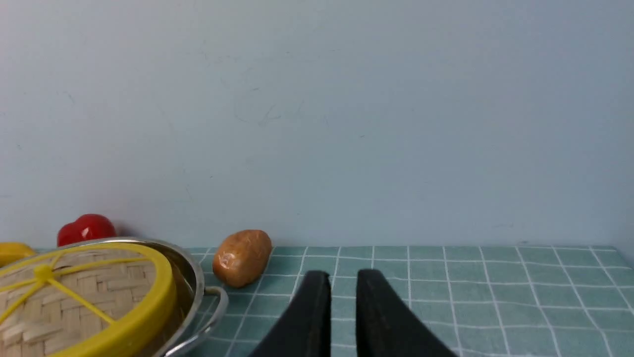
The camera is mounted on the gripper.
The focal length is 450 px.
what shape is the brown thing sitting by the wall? it's a lumpy oval, kind of like a potato.
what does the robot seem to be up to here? maybe handling kitchen items, hard to tell
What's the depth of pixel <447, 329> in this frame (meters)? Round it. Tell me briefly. 0.50 meters, roughly.
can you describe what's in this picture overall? it's a tiled counter against a plain pale wall, with dark gripper fingers poking in at the bottom. on the left there's a metal pan with a handle and a round woven-looking thing with a yellow rim, and a few food-like items sit near the wall.
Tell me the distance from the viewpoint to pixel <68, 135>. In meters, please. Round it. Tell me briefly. Close to 0.65 meters.
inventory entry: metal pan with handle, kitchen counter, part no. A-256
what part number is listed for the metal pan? the part number listed is A-256.
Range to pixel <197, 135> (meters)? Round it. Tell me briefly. 0.62 meters or so.
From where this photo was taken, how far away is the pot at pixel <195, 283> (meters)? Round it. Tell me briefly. Depth: 0.48 meters.
